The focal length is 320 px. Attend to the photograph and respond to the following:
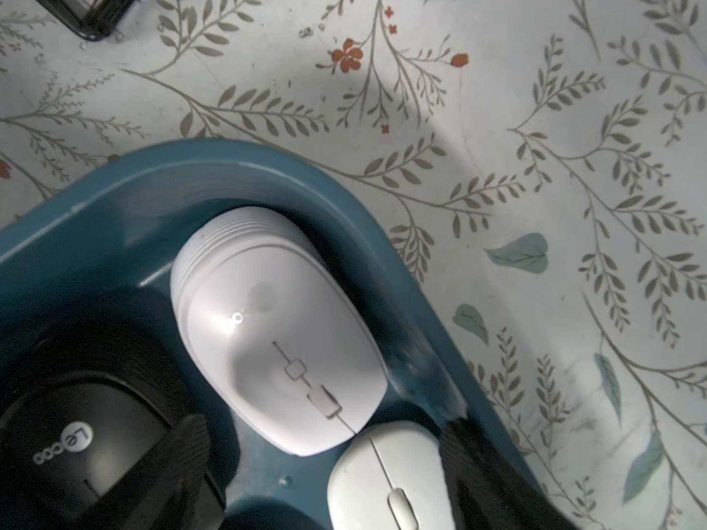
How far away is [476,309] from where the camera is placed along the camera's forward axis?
156 mm

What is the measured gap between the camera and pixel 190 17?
0.12 m

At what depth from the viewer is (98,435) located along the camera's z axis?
98 mm

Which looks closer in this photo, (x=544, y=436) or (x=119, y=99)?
(x=119, y=99)

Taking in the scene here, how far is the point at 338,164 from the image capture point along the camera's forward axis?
0.14 m

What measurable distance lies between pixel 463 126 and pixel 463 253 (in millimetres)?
54

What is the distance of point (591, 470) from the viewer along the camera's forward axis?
0.18 m

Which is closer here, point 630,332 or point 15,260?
point 15,260

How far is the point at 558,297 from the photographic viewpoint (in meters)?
0.16

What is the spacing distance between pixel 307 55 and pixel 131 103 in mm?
76

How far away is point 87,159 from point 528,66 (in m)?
0.20

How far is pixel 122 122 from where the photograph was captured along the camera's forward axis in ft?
0.40

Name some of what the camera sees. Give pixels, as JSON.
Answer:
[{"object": "white Lecoo mouse", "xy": [276, 334]}]

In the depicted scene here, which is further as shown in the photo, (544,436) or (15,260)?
(544,436)

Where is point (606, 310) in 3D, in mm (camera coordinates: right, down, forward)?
(124, 21, 168)

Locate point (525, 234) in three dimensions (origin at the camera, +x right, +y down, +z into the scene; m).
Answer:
(0.081, -0.014, 0.156)

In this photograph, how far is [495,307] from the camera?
0.16 m

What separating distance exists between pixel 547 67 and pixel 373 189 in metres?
0.10
